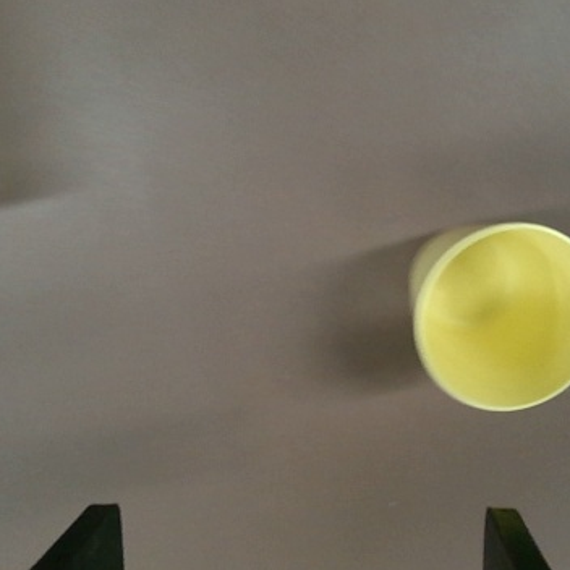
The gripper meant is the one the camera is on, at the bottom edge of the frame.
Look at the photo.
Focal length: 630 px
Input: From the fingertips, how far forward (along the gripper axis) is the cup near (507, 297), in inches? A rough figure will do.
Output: Estimated 7 in.
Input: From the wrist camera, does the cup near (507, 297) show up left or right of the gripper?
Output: From what I can see, right.
